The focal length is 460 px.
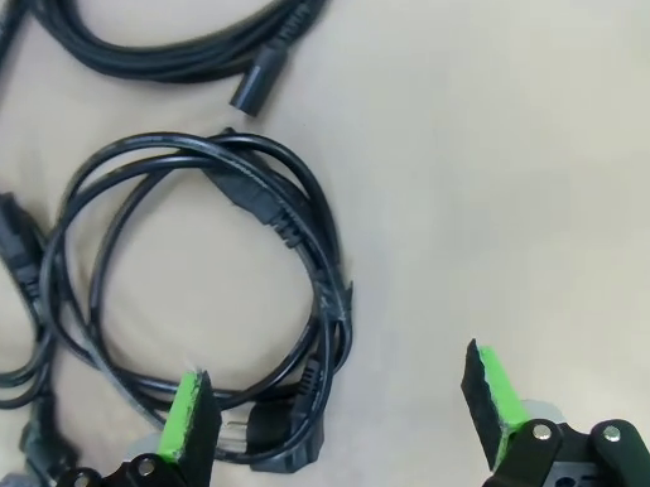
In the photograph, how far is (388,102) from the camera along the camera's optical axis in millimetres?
202

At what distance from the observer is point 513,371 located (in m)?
0.224

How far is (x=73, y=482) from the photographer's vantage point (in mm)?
83

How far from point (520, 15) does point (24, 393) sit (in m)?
0.354

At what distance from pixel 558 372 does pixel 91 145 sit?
27.8 centimetres

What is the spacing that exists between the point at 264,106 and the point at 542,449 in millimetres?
180

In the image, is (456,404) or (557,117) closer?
(557,117)

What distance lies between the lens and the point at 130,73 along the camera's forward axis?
198 mm

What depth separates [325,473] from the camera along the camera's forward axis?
0.244 m

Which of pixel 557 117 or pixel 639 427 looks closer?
pixel 557 117

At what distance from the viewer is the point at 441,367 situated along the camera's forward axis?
8.89 inches

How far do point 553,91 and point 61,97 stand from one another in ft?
0.830

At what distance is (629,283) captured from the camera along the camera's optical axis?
21.0 cm

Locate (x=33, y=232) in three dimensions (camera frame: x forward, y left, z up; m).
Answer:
(0.214, 0.158, 0.007)

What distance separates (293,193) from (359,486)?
0.175m

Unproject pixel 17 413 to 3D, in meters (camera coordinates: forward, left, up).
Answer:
(0.256, 0.219, -0.116)

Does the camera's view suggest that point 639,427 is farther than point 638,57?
Yes

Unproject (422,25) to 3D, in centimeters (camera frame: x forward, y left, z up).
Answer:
(19.4, -4.4, 10.2)

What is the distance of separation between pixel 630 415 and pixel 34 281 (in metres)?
0.357

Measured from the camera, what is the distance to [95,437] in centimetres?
25.3

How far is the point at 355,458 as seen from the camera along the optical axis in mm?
241
